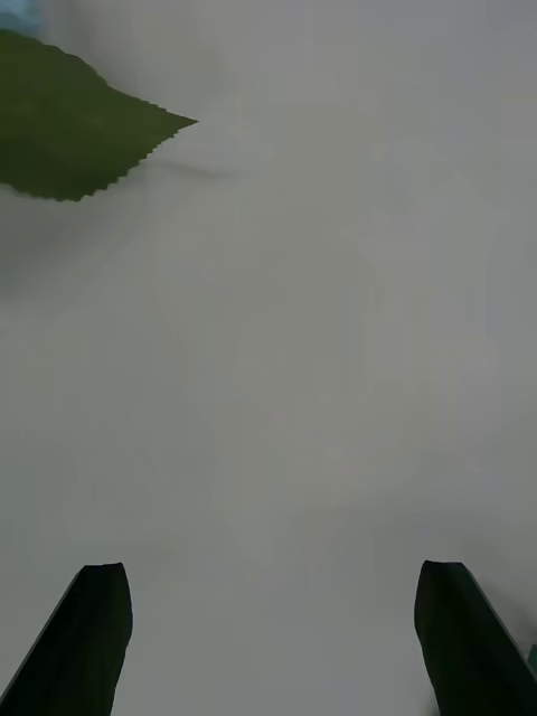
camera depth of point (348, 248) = 22.5 cm
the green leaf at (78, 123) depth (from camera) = 17.7 cm
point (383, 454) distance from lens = 25.0 cm
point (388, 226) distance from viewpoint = 22.4 cm
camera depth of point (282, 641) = 27.3 cm
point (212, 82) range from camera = 20.5 cm
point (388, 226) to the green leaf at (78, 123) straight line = 14.9 cm
